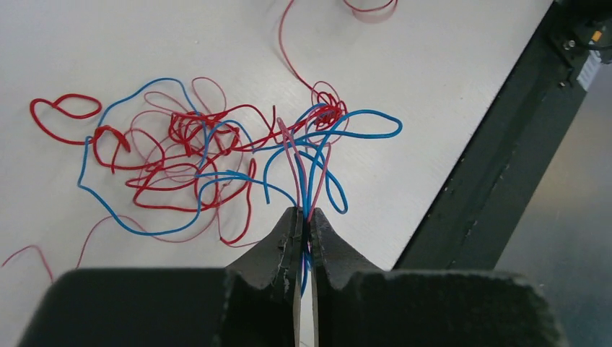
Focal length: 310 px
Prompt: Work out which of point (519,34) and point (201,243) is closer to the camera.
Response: point (201,243)

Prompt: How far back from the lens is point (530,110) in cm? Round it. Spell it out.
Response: forty-two centimetres

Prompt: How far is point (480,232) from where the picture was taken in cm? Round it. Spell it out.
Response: forty centimetres

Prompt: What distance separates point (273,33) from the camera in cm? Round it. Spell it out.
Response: thirty-one centimetres

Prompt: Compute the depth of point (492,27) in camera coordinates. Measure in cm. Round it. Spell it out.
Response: forty centimetres

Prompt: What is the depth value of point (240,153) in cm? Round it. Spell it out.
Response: thirty centimetres

